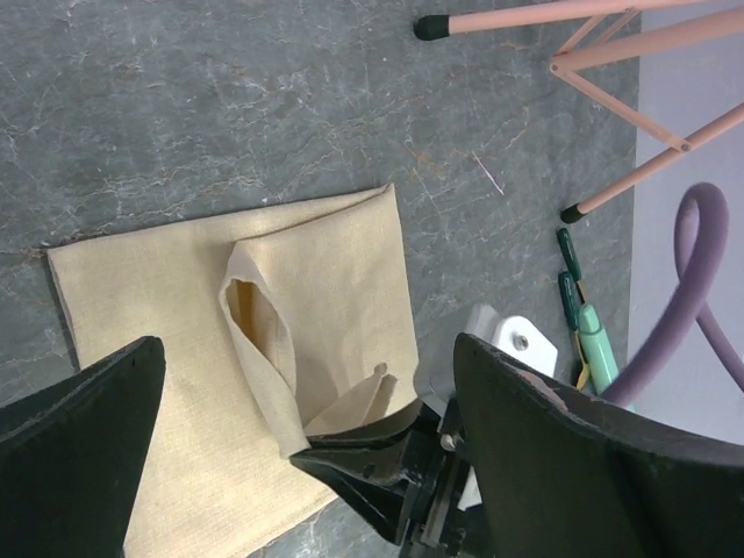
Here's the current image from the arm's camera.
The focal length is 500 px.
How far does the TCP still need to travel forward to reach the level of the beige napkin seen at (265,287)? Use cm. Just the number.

13.5

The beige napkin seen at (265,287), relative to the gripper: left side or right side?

left

